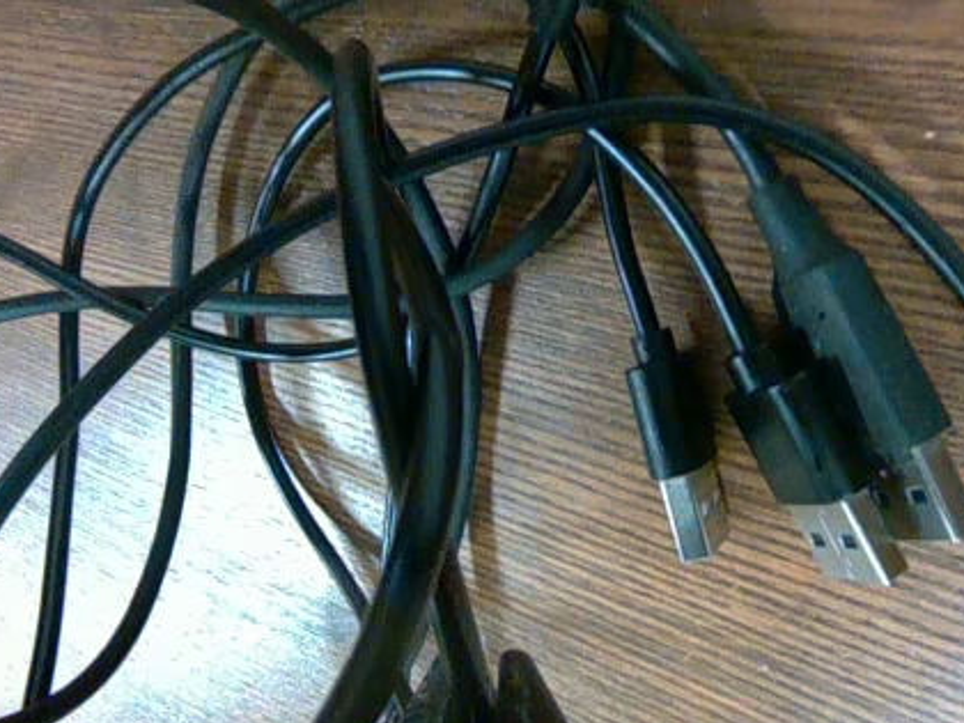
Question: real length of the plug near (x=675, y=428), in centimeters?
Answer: 3.4 centimeters

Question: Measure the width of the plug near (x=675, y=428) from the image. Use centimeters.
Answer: 1.0 centimeters

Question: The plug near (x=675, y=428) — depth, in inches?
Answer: 4.2 inches

